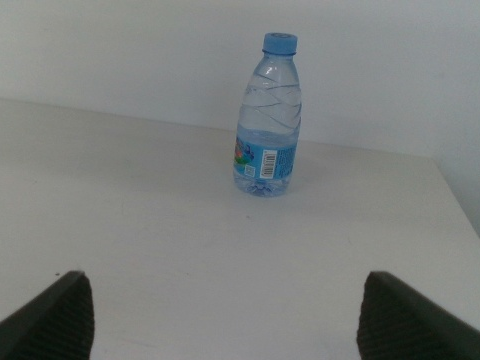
1. In this picture, the bottle is left of the gripper or right?
right
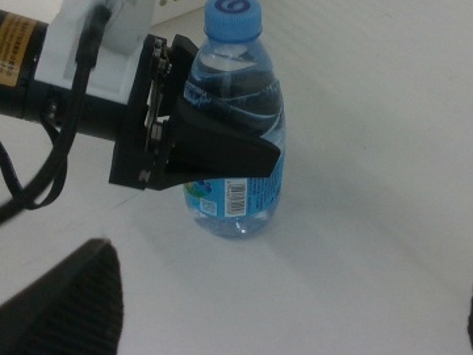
2. In this picture, the bottle located at (233, 88) is left of the gripper or right?
left
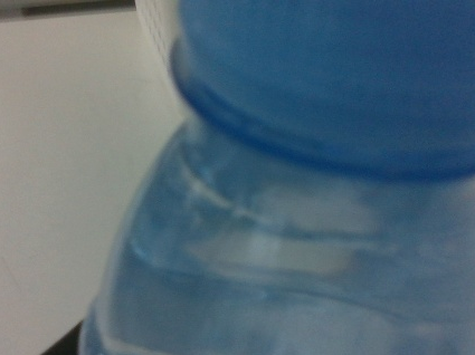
3. In this picture, the bottle is left of the gripper or right?
right
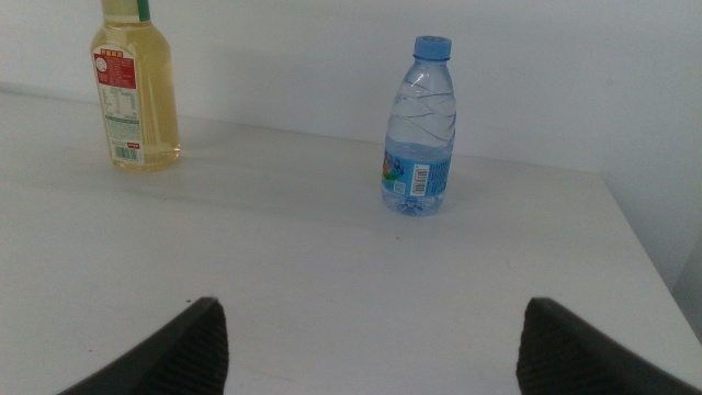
4. In this picture, the bottle located at (420, 135) is left of the gripper or right?
right
